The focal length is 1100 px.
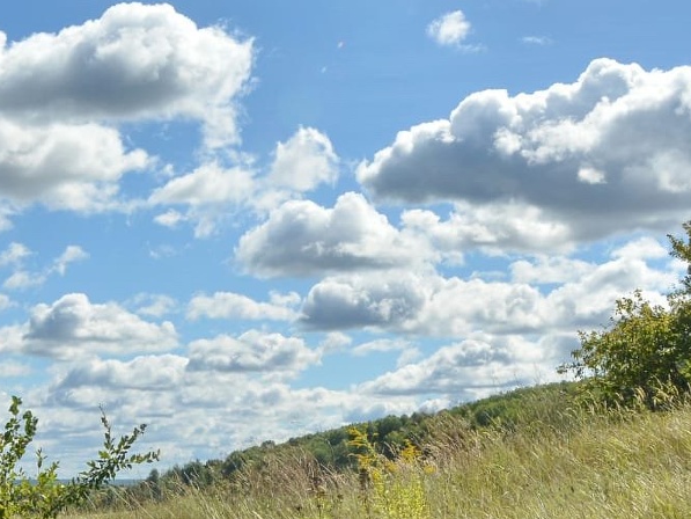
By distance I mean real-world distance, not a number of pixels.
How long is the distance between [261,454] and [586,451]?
4875 millimetres

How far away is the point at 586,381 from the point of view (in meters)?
23.0

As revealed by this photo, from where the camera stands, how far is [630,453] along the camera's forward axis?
11.7 meters

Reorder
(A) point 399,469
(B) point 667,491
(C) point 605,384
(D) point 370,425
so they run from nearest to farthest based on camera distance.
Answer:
(B) point 667,491 → (A) point 399,469 → (D) point 370,425 → (C) point 605,384

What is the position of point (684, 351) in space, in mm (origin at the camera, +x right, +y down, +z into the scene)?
(6891, 1880, 23832)

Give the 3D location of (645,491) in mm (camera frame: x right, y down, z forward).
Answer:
(2095, 1643, 8211)

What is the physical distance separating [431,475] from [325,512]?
335 cm

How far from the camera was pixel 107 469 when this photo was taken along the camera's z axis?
14262mm

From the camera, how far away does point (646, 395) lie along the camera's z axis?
21.5 m

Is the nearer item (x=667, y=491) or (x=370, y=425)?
(x=667, y=491)

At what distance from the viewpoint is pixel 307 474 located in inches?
546

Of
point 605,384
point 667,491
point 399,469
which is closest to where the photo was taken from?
point 667,491

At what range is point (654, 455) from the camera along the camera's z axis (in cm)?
1119

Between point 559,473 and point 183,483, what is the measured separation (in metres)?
6.41

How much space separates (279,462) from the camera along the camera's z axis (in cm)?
1450

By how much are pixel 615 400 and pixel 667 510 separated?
45.9 ft

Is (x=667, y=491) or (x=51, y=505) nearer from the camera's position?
(x=667, y=491)

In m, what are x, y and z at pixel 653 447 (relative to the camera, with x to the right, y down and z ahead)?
(3.18, 1.96, 12.12)

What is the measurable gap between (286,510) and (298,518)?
3.87ft

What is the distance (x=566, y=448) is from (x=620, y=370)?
35.6ft

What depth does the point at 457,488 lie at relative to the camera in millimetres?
11807

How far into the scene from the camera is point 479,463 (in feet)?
43.6
